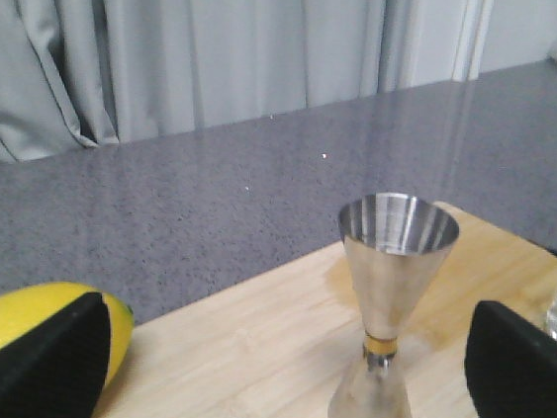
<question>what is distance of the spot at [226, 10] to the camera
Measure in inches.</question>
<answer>~25 in</answer>
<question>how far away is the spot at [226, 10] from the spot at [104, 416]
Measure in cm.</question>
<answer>~53 cm</answer>
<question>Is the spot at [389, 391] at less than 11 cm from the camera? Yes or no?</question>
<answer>no</answer>
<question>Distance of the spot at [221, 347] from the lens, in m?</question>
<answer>~0.29 m</answer>
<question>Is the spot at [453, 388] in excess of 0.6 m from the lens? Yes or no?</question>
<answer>no</answer>
